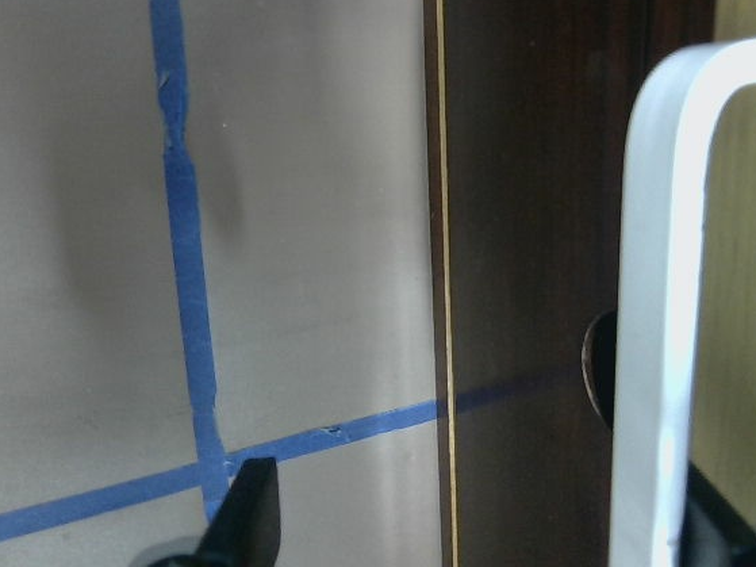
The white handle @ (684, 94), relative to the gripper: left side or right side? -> right
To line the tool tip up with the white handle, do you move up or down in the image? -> up
